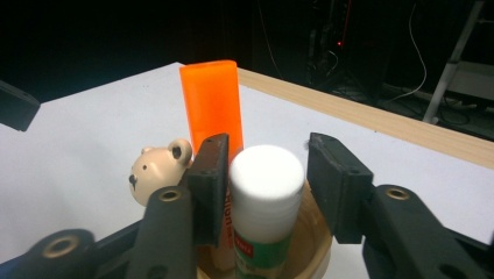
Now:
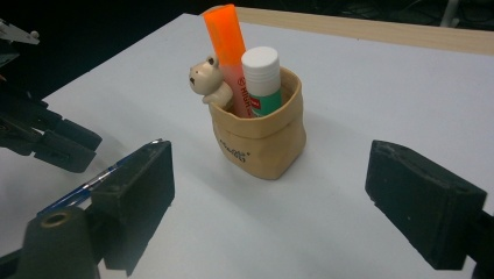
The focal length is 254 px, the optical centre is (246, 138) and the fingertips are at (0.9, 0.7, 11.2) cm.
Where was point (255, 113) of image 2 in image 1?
[242, 260]
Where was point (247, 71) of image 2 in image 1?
[242, 201]
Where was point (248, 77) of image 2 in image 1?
[243, 211]
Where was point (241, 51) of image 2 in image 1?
[236, 146]
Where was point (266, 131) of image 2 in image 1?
out of view
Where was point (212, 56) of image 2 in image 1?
[180, 143]
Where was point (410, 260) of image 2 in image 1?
out of view
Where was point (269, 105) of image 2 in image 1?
[271, 258]
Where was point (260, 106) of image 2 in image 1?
[252, 254]
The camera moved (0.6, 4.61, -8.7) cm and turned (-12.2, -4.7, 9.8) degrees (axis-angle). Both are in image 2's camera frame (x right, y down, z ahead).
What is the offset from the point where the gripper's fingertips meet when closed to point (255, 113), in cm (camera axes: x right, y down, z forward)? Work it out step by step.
In image 1: (242, 260)
Lens distortion: small
With the camera's turn undone = (242, 260) rotated by (12.2, 4.7, -9.8) degrees = (277, 197)
Parallax in y = 197 - 113 = 84 px
Pixels from centre = 197 - 138 = 59 px
Depth = (focal length * move down - pixels from centre * move ahead) / parallax = (254 * 4.61 - 59 * (-8.7)) / 84 = (1170.94 - (-513.3)) / 84 = 1684.24 / 84 = 20.1 cm
Right of the camera = (x - centre x) * depth / focal length = (255 - 246) * 20.1 / 254 = 0.7 cm
Down from the camera = (y - centre y) * depth / focal length = (113 - 138) * 20.1 / 254 = -2.0 cm
Offset = (right, down, depth) - fingertips = (0.7, -2.0, 20.1) - (0.9, 0.7, 11.2) = (-0.2, -2.7, 8.9) cm
Would the fingertips close on that exact spot? no
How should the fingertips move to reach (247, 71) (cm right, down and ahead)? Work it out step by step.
In image 1: (242, 201)
Lens distortion: small
With the camera's turn undone = (242, 201) rotated by (12.2, 4.7, -9.8) degrees = (269, 144)
Parallax in y = 144 - 71 = 73 px
Pixels from centre = 144 - 138 = 6 px
Depth = (focal length * move down - pixels from centre * move ahead) / parallax = (254 * 4.61 - 6 * (-8.7)) / 73 = (1170.94 - (-52.2)) / 73 = 1223.14 / 73 = 16.8 cm
Right of the camera = (x - centre x) * depth / focal length = (247 - 246) * 16.8 / 254 = 0.1 cm
Down from the camera = (y - centre y) * depth / focal length = (71 - 138) * 16.8 / 254 = -4.4 cm
Offset = (right, down, depth) - fingertips = (0.1, -4.4, 16.8) - (0.9, 0.7, 11.2) = (-0.8, -5.1, 5.6) cm
Would the fingertips close on that exact spot? no
